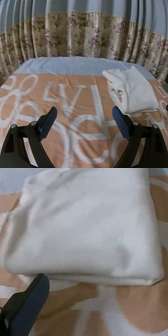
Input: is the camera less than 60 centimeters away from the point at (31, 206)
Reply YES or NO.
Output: YES
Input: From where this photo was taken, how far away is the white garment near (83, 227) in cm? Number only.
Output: 21.9
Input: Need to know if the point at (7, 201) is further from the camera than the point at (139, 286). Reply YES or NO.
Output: YES
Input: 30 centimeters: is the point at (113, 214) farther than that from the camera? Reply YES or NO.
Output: NO
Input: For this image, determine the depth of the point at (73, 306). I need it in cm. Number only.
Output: 20.0
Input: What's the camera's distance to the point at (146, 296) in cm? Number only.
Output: 18.7
